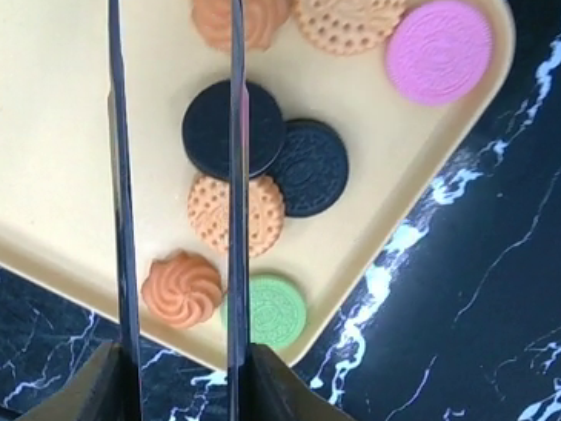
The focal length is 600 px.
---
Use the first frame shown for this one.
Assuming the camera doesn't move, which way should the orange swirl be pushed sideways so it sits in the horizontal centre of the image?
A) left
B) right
B) right
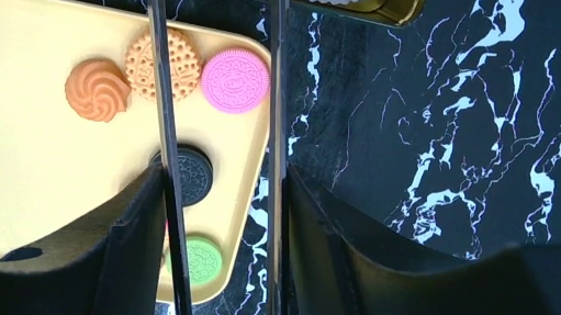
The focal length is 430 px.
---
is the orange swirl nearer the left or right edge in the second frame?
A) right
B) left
B) left
